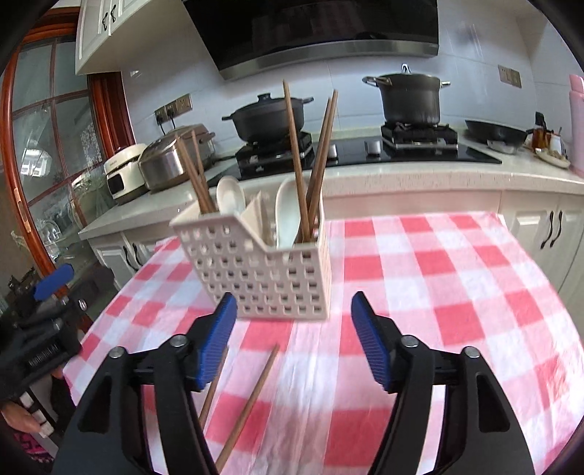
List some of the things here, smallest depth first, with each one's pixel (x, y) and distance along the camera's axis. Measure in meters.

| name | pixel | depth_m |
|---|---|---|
| wooden chopstick | [203, 415] | 0.162 |
| wooden chopstick | [314, 199] | 0.227 |
| white plastic utensil holder | [265, 281] | 0.227 |
| wooden chopstick | [305, 227] | 0.227 |
| white spoon | [287, 216] | 0.247 |
| wooden chopstick | [187, 163] | 0.251 |
| white spoon | [230, 198] | 0.256 |
| black cooking pot | [408, 98] | 0.470 |
| black gas stove | [399, 143] | 0.534 |
| black cooking pot | [265, 120] | 0.573 |
| stainless steel electric cooker | [160, 164] | 0.685 |
| white rice cooker | [126, 182] | 0.773 |

